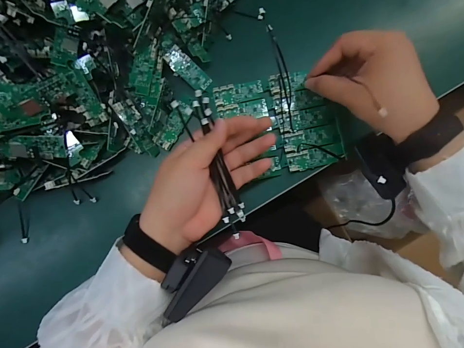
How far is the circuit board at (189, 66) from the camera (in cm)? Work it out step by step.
Edge pixels: (167, 50), (206, 89)
Physical size ≈ 6.7 cm
Size in pixels = √((206 − 167)² + (89 − 50)²) = 55 px
Focal length ≈ 280 px
Distance = focal length × physical size ÷ size in pixels = 280 × 6.7 ÷ 55 = 34.1 cm
